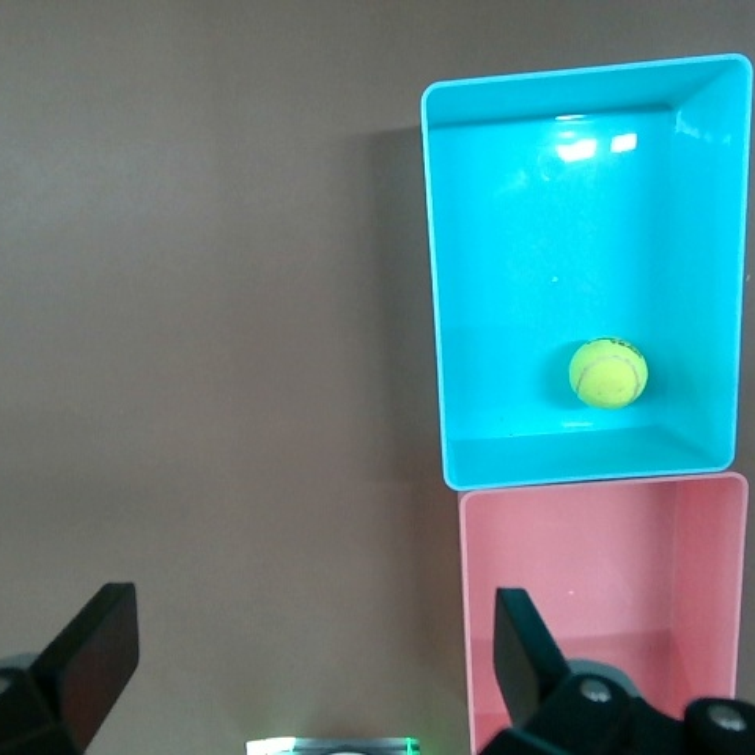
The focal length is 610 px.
<question>Should the robot plan a narrower path for the tennis ball than for the blue bin located at 589,187?
(A) yes
(B) no</question>
<answer>A</answer>
<question>Poking the blue bin located at 589,187 so it moves toward the image's vertical centre line: left or right side?
(A) right
(B) left</question>
<answer>A</answer>
<question>Is the arm more likely to bump nearby things while moving the tennis ball than while moving the blue bin located at 589,187?
(A) yes
(B) no</question>
<answer>B</answer>
